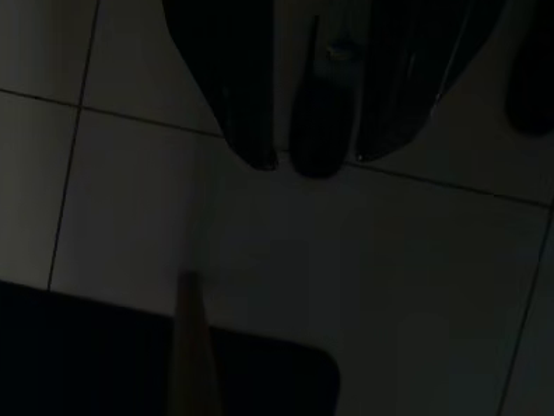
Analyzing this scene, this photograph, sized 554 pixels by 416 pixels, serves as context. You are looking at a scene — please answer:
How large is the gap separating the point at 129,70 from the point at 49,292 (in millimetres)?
282

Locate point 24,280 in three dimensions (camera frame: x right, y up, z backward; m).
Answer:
(-0.307, -0.089, -0.666)

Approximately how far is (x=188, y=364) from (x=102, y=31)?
412 mm

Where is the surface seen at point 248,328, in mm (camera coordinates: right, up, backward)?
(-34, -145, -664)

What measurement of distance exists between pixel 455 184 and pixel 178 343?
0.369m

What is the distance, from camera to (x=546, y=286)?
654mm

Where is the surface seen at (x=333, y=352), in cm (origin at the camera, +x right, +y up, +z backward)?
(6.8, -17.4, -66.6)

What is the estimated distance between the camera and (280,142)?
0.650 metres

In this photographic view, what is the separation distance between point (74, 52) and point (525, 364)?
0.649 metres

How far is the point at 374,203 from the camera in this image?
2.141 ft

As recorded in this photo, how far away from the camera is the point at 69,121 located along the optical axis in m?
0.652

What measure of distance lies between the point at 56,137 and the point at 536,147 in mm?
559

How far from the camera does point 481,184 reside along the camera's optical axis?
647mm

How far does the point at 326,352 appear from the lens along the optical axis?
66.6 centimetres

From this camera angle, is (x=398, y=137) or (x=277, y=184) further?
(x=277, y=184)

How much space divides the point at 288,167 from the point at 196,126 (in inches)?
4.63

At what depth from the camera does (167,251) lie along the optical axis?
2.165 ft

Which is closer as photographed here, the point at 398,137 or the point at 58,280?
the point at 398,137

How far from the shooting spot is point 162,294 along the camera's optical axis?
0.663 m

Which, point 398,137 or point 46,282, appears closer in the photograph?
point 398,137

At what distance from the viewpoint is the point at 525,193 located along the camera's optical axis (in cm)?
64.6
